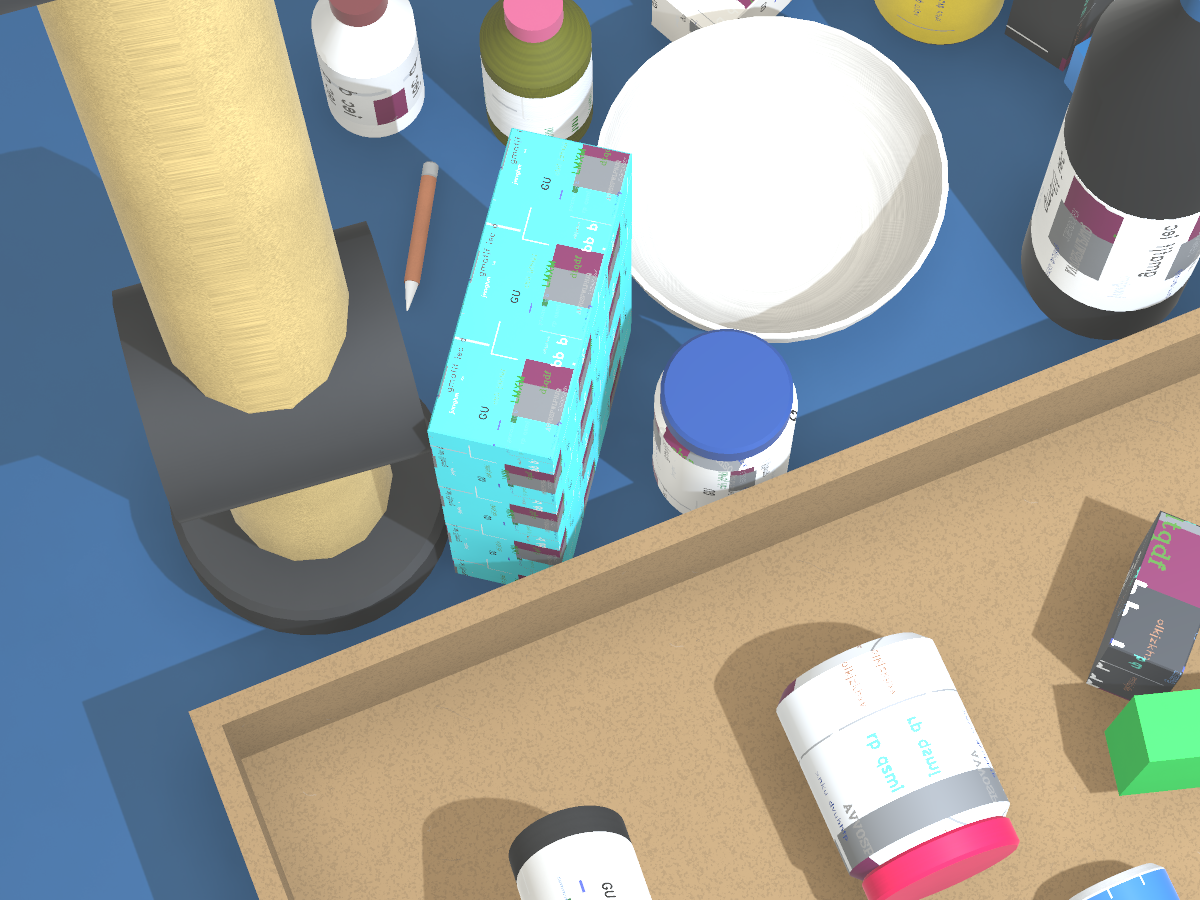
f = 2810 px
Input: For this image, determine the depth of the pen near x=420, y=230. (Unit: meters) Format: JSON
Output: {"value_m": 1.49}
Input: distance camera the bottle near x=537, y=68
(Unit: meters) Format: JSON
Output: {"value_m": 1.43}
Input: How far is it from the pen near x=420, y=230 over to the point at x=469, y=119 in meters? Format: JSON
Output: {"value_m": 0.07}
